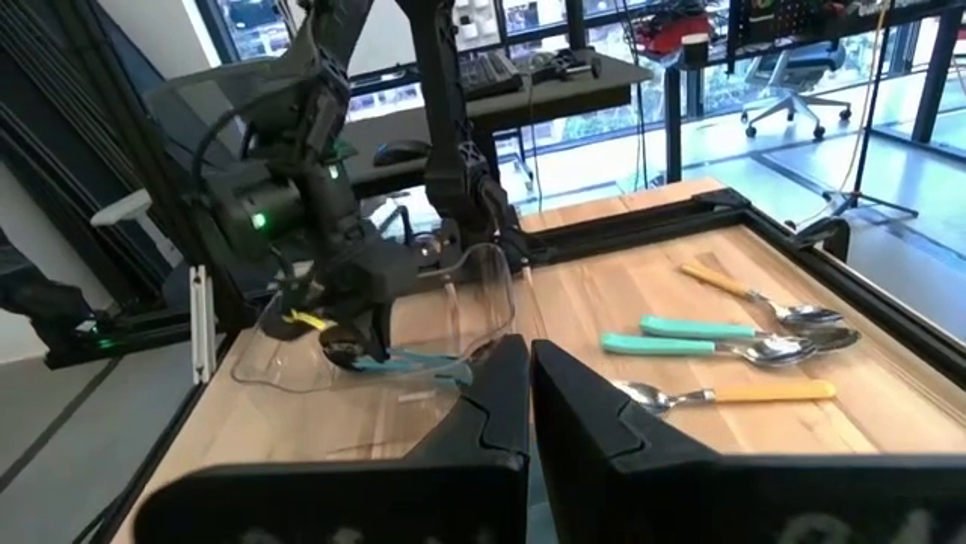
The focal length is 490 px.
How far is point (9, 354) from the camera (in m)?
2.42
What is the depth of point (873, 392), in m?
0.40
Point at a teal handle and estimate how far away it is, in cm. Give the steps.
Location: (622, 345)
Edge pixels: (600, 343), (715, 351)
Apparent size = sqrt((715 - 600)**2 + (351 - 343)**2) = 115 px
Real size ~ 10.9 cm
Depth = focal length * real size / apparent size = 490 * 10.9 / 115 = 46.4 cm
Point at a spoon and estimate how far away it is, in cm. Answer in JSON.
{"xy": [806, 315], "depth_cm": 47.5}
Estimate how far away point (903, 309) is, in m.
0.46
